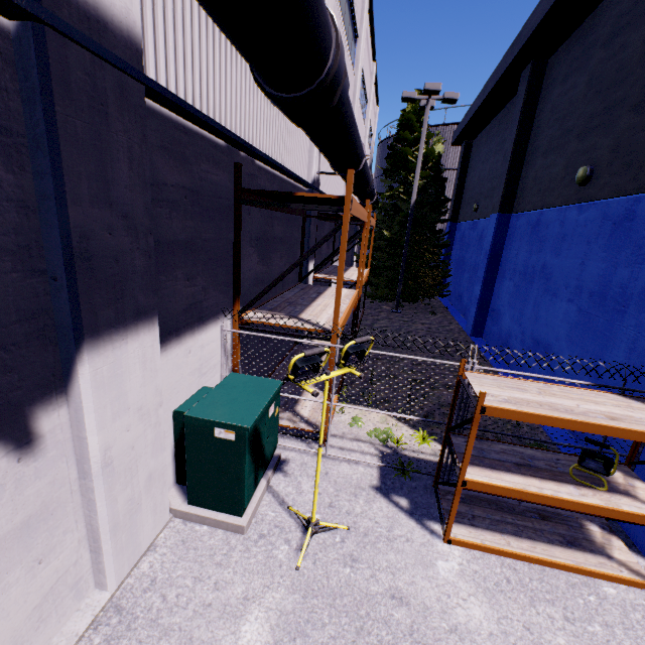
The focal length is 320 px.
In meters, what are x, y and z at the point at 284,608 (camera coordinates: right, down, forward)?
(-0.41, 3.07, 3.47)

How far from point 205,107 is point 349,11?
13.2m

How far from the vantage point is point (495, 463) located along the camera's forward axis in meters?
4.43

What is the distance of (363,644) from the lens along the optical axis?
3221 millimetres

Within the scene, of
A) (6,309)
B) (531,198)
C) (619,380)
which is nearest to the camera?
(6,309)

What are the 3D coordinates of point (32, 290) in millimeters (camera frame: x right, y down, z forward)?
(-2169, -238, 2414)

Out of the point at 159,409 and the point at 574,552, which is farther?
the point at 574,552

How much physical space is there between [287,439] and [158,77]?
17.8 ft

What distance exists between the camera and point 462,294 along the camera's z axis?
18.0 meters

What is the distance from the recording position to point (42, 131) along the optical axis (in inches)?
86.9

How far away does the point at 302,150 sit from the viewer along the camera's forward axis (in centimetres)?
876

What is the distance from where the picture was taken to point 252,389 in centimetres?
476

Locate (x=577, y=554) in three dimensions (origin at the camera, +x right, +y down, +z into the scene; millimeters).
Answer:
(3388, 3081, 4277)

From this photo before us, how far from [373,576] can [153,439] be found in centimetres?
307

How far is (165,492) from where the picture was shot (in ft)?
13.6

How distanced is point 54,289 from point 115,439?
5.04 ft

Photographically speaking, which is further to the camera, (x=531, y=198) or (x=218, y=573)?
(x=531, y=198)

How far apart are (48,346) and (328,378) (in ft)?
8.30

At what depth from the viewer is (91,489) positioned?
3.05 m

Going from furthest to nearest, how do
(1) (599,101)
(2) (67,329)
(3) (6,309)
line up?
(1) (599,101)
(2) (67,329)
(3) (6,309)

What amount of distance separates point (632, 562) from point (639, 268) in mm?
4751

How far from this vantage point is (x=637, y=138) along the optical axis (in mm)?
6348

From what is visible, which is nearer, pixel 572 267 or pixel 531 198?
pixel 572 267
